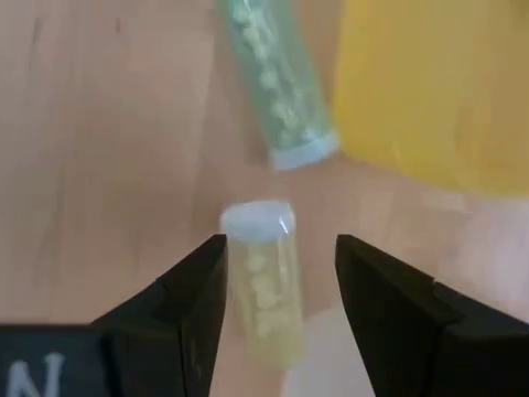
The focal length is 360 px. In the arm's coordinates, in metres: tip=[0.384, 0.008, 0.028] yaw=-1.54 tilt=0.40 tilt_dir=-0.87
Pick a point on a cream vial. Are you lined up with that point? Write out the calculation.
Cream vial: at (263, 275)
Going straight down, the gripper lands at: (250, 240)
Gap right in the picture ~ 0.007 m
Gap up in the picture ~ -0.014 m
Picture right, in the arm's axes = (cos(yaw), sin(yaw)) = (cos(-1.54), sin(-1.54)) = (0.031, -1.000)
Picture up, in the arm's axes = (-sin(yaw), cos(yaw)) = (1.000, 0.031)
Move = gap right * picture right + gap up * picture up = 0.007 * (0.031, -1.000) + (-0.014) * (1.000, 0.031) = (-0.014, -0.007) m
Goal = tip + move = (0.384, 0.008) + (-0.014, -0.007) = (0.370, 0.001) m
Distance to move = sqrt((-0.014)**2 + (-0.007)**2) = 0.016 m
Lined up (within 0.02 m)? 0.016 < 0.02, so yes
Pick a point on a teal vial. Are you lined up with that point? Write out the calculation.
Teal vial: at (276, 82)
Going straight down, the gripper lands at: (250, 240)
Gap right in the picture ~ 0.008 m
Gap up in the picture ~ 0.057 m
Picture right, in the arm's axes = (cos(yaw), sin(yaw)) = (cos(-1.54), sin(-1.54)) = (0.031, -1.000)
Picture up, in the arm's axes = (-sin(yaw), cos(yaw)) = (1.000, 0.031)
Move = gap right * picture right + gap up * picture up = 0.008 * (0.031, -1.000) + 0.057 * (1.000, 0.031) = (0.057, -0.006) m
Goal = tip + move = (0.384, 0.008) + (0.057, -0.006) = (0.441, 0.002) m
Distance to move = sqrt(0.057**2 + (-0.006)**2) = 0.057 m
Lined up (within 0.02 m)? 0.057 >= 0.02, so no
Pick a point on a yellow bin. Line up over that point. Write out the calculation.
Yellow bin: at (463, 89)
Going straight down, the gripper lands at: (250, 240)
Gap right in the picture ~ 0.108 m
Gap up in the picture ~ 0.063 m
Picture right, in the arm's axes = (cos(yaw), sin(yaw)) = (cos(-1.54), sin(-1.54)) = (0.031, -1.000)
Picture up, in the arm's axes = (-sin(yaw), cos(yaw)) = (1.000, 0.031)
Move = gap right * picture right + gap up * picture up = 0.108 * (0.031, -1.000) + 0.063 * (1.000, 0.031) = (0.066, -0.106) m
Goal = tip + move = (0.384, 0.008) + (0.066, -0.106) = (0.450, -0.098) m
Distance to move = sqrt(0.066**2 + (-0.106)**2) = 0.125 m
Lined up before moving (within 0.02 m)? 0.125 >= 0.02, so no
